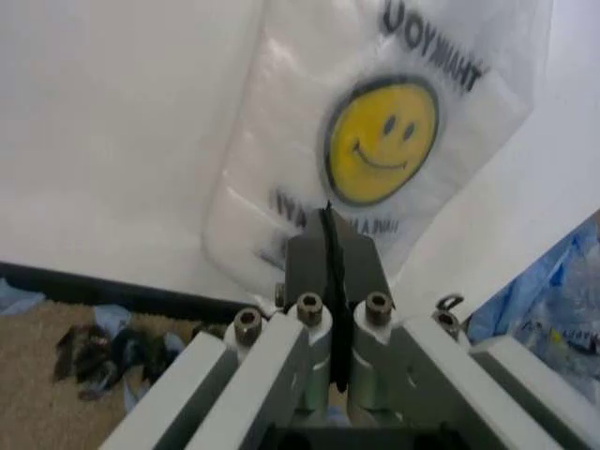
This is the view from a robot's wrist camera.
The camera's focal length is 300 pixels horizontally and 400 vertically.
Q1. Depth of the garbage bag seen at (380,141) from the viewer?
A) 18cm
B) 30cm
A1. B

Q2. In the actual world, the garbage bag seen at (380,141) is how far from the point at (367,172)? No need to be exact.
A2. 3cm

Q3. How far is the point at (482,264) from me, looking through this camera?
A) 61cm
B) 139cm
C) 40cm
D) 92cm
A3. A

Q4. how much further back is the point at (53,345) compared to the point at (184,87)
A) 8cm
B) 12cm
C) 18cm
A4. B

